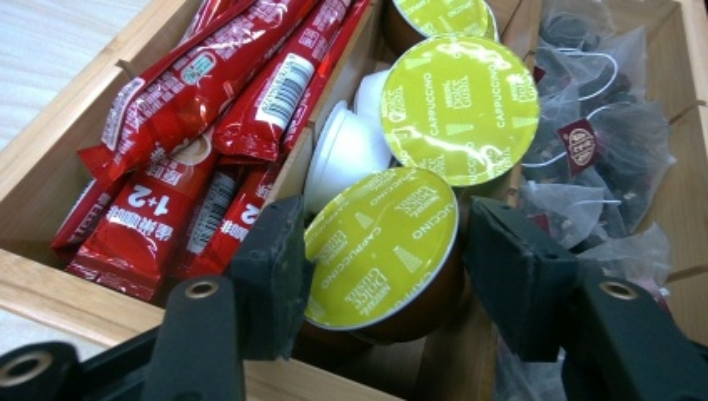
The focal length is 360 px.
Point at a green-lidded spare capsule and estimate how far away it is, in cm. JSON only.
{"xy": [458, 109], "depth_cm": 12.4}
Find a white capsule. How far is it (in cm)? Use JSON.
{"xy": [343, 154], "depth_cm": 14.1}
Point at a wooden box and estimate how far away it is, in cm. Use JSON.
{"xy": [59, 288], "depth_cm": 9.0}
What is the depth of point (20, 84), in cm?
20.9
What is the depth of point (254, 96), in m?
0.130
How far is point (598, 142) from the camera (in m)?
0.151
